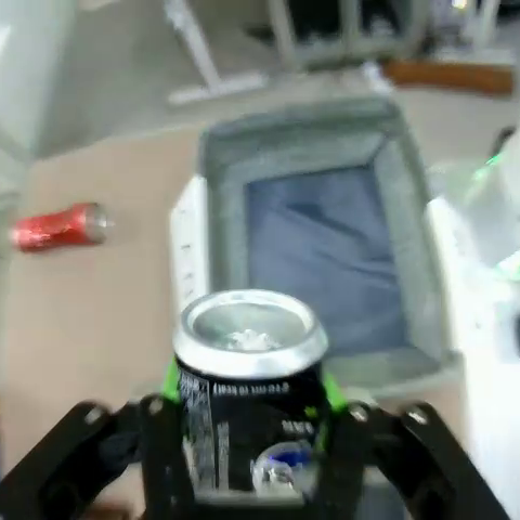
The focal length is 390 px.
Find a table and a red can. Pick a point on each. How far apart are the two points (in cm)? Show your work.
Table: at (103, 314), depth: about 47.8 cm
Red can: at (60, 230), depth: about 49.0 cm
Difference in the image plane: about 12.6 cm
Depth difference = 49.0 - 47.8 = 1.2 cm
Straight-line distance = sqrt(difference in the image plane^2 + depth difference^2) = sqrt(12.6^2 + 1.2^2) = 12.7 cm
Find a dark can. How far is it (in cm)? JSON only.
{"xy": [249, 374], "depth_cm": 11.5}
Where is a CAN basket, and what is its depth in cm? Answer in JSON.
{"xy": [302, 139], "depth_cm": 42.3}
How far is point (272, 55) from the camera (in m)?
1.647
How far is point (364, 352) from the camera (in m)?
0.376
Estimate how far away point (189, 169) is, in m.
0.512
